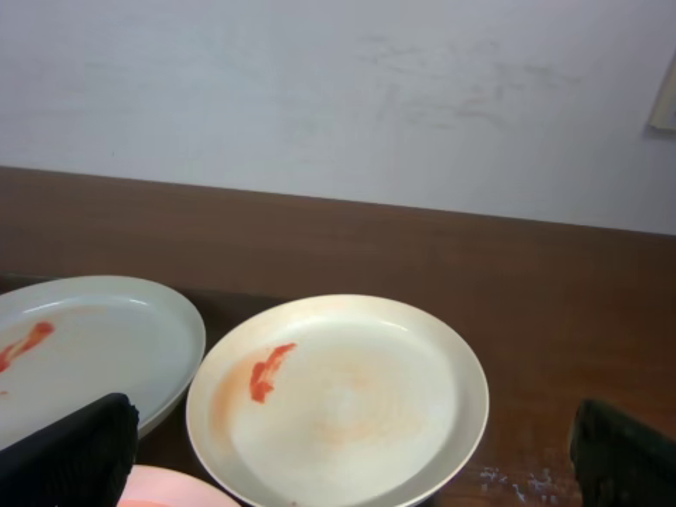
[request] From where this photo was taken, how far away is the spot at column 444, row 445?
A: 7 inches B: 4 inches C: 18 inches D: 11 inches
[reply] D
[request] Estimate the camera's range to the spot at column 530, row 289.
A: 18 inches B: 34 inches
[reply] A
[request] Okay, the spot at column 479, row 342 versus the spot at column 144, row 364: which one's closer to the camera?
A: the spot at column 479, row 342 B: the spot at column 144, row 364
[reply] B
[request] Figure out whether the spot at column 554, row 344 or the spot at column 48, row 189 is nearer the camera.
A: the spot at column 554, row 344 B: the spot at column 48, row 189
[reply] A
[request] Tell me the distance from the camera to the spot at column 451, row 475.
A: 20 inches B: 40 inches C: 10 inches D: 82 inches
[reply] C
